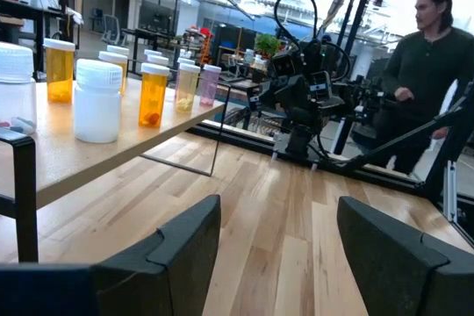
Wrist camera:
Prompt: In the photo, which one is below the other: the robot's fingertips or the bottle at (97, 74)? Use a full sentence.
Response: The robot's fingertips appear below the bottle at (97, 74) in the photo.

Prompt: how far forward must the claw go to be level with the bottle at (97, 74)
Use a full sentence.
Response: Ignoring sideways offset, the bottle at (97, 74) is ahead of the fingertips along the tool axis by 121 mm.

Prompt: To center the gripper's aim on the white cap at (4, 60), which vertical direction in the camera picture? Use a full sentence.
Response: For the fingers to point right at the white cap at (4, 60), the wrist-cam view says move up.

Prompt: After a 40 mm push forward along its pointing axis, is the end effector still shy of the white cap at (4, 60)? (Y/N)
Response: Y

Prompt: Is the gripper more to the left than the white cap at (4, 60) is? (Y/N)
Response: N

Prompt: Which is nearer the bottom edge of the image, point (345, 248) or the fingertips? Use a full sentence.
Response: Point (345, 248) is closer to the bottom edge than the fingertips.

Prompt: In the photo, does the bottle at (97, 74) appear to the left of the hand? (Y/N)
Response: Y

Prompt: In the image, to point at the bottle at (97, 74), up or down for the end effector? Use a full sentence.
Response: In the camera picture, the vertical way to aim at the bottle at (97, 74) is up.

